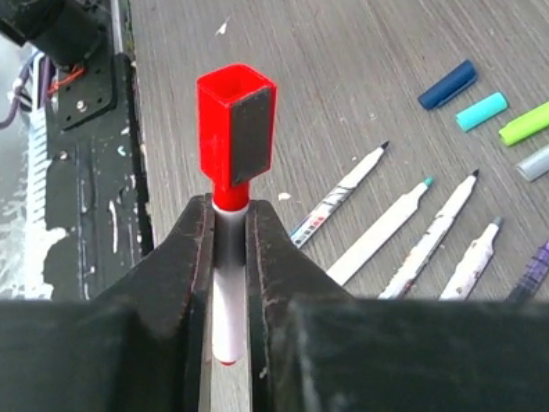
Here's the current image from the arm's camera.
Query: Could you tell me the width of the red cap seen at x=236, y=97? Reply in plain English.
Result: Approximately 16 mm.
Query: I'd like the distance from the camera to the turquoise cap seen at x=491, y=104. Reply in plain English.
Result: It's about 341 mm away.
Query: Compare the depth of the grey cap seen at x=546, y=158 and the dark blue cap seen at x=463, y=75; which is closer to the camera? Reply in plain English.
Result: The grey cap, it seems.
Query: need distance the dark blue cap seen at x=463, y=75 to the red cap seen at x=236, y=97
Reply in plain English.
Result: They're about 293 mm apart.
